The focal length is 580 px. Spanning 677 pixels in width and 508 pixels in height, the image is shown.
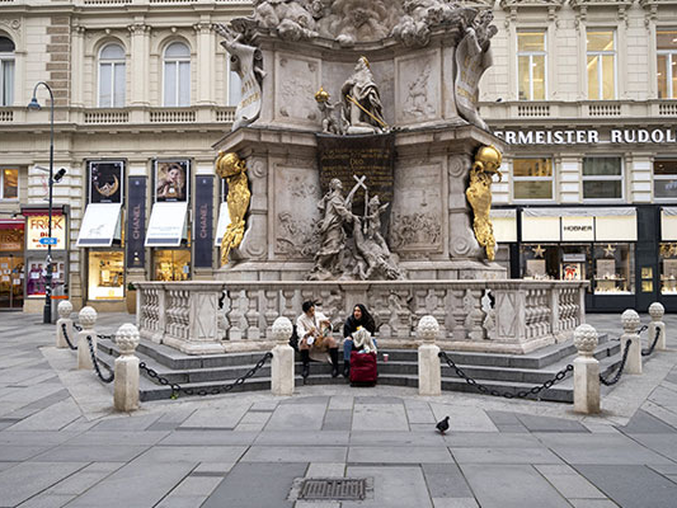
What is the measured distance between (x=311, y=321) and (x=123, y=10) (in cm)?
2795

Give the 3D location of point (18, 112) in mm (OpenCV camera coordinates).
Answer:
(-16873, -7469, 30893)

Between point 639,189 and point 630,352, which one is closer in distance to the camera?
point 630,352

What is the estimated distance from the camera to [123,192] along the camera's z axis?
3084 centimetres

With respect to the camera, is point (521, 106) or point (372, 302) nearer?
point (372, 302)

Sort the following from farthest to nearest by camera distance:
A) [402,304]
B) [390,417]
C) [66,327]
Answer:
1. [66,327]
2. [402,304]
3. [390,417]

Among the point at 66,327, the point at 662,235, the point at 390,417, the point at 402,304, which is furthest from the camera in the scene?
the point at 662,235

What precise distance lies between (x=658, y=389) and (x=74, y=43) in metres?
32.1

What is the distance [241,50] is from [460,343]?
7.90m

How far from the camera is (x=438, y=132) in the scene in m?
12.1

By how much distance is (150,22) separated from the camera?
31580mm

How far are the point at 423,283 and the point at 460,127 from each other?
11.8ft

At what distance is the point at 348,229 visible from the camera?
12.3 meters

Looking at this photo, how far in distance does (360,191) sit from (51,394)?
702cm

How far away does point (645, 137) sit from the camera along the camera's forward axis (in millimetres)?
28482

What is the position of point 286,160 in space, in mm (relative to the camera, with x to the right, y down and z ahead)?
(-1147, -2061, 12808)

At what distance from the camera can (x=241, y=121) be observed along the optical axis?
42.9ft

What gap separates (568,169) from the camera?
29.1m

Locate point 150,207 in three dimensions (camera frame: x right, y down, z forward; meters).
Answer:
(-9.96, -2.46, 30.92)

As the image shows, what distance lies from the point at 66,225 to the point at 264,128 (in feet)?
72.9

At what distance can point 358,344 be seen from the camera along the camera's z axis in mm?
9612

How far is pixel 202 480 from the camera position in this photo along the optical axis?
552cm

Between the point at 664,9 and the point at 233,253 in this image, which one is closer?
the point at 233,253
